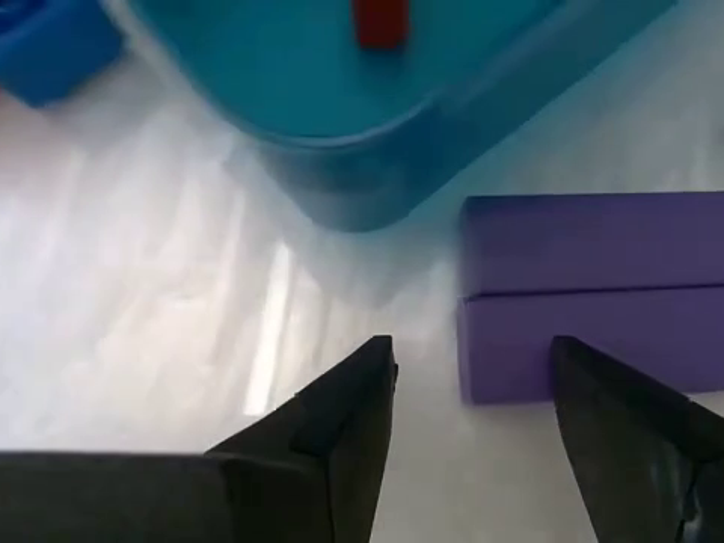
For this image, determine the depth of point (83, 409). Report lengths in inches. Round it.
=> Its depth is about 5 inches.
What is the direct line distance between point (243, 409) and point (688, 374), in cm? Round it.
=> Close to 10 centimeters.
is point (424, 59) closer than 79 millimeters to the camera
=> no
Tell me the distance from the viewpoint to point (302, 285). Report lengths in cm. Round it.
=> Estimated at 13 centimeters.
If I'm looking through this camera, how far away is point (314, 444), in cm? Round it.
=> The depth is 6 centimeters.
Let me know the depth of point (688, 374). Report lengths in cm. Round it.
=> Close to 10 centimeters.
